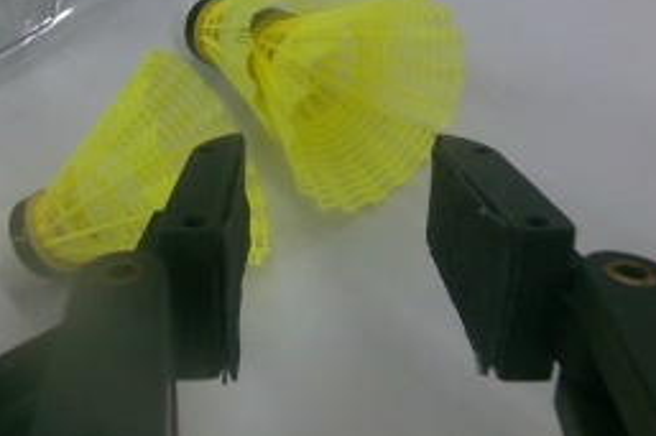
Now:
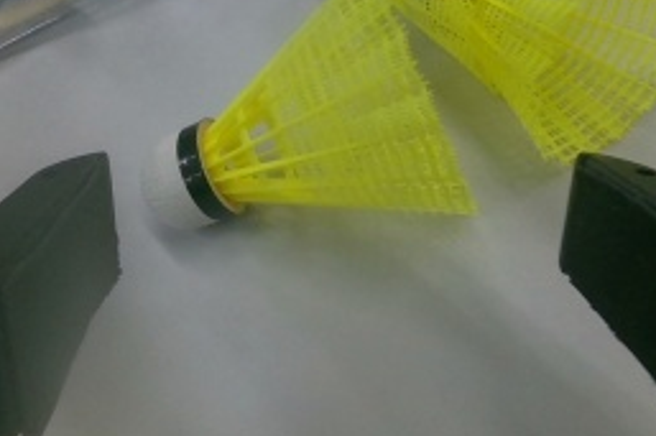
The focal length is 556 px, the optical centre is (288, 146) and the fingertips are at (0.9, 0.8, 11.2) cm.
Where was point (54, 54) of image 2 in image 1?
out of view
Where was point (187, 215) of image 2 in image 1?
[26, 278]
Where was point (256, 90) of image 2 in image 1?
[72, 165]
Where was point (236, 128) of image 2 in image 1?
[55, 200]
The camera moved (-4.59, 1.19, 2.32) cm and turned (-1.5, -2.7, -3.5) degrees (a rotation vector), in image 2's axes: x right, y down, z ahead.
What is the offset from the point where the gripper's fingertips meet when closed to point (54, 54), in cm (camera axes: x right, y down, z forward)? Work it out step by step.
In image 1: out of view, so can't triangulate
Depth by eye ≈ 21.3 cm
Right of the camera = (x - centre x) × depth / focal length = (54 - 288) × 21.3 / 556 = -9.0 cm
Down from the camera = (y - centre y) × depth / focal length = (54 - 146) × 21.3 / 556 = -3.5 cm
From the fingertips = (right, down, depth) - fingertips = (-9.0, -3.5, 21.3) - (0.9, 0.8, 11.2) = (-9.9, -4.3, 10.1) cm
If I closed now, would that point be between the fingertips? no
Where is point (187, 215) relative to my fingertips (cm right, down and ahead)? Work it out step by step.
In image 1: (26, 278)
Lens distortion: small
Without the rotation = (26, 278) rotated by (1.5, 2.7, 3.5) degrees = (52, 245)
Parallax in x = 52 - 187 = -135 px
Pixels from centre = 52 - 288 = -236 px
Depth = (focal length × move right - pixels from centre × move ahead) / parallax = (556 × (-4.59) - (-236) × 2.32) / (-135) = (-2552.04 - (-547.52)) / (-135) = -2004.52 / (-135) = 14.8 cm
Right of the camera = (x - centre x) × depth / focal length = (187 - 288) × 14.8 / 556 = -2.7 cm
Down from the camera = (y - centre y) × depth / focal length = (215 - 146) × 14.8 / 556 = 1.8 cm
From the fingertips = (right, down, depth) - fingertips = (-2.7, 1.8, 14.8) - (0.9, 0.8, 11.2) = (-3.6, 1.0, 3.6) cm
If I closed now, would that point be between the fingertips? no
